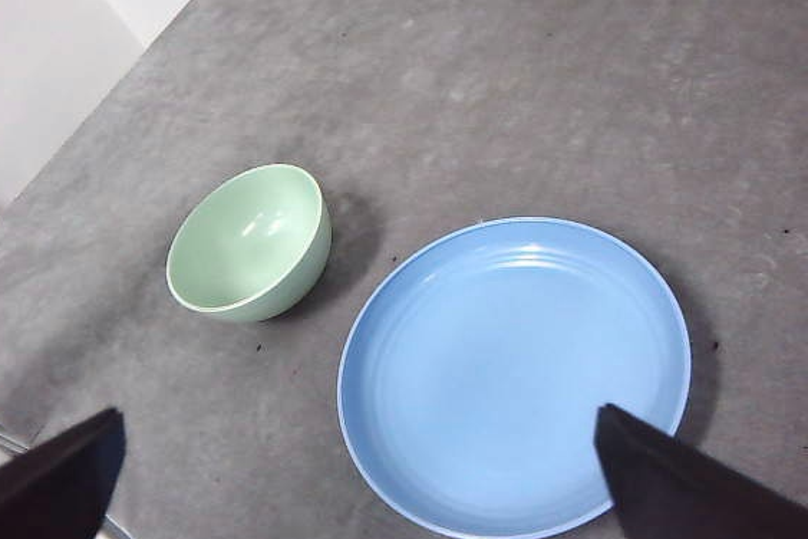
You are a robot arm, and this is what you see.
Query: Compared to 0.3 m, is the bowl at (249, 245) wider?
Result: No
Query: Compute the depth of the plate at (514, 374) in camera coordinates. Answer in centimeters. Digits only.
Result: 38.1
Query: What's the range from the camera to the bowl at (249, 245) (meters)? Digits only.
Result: 0.551
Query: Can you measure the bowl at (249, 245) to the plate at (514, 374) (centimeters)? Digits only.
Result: 26.5
